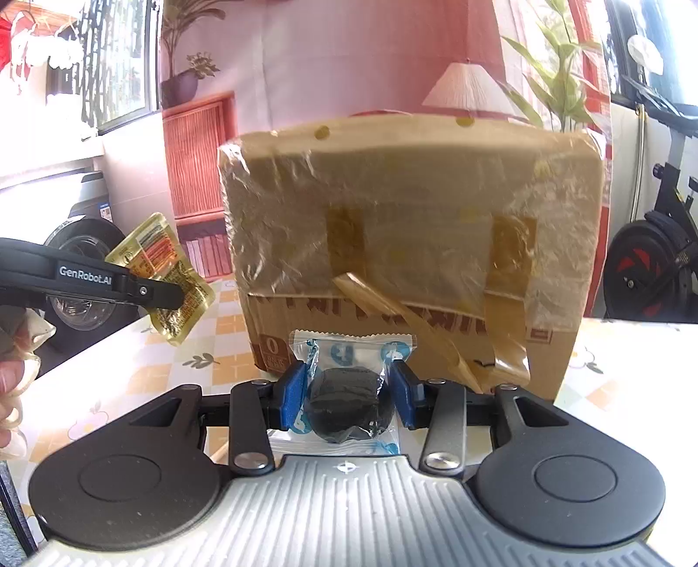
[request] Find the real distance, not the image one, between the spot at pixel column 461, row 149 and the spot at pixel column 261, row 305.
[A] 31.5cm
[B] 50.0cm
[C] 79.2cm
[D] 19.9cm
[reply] D
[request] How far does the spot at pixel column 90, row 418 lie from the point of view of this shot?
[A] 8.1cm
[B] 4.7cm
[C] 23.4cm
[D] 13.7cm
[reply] C
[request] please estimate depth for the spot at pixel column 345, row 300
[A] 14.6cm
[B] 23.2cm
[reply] B
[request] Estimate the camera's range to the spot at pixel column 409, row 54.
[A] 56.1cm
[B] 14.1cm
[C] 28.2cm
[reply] A
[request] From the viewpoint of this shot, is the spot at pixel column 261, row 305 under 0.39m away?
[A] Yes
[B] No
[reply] A
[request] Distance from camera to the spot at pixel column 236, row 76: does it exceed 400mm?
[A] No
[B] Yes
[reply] B
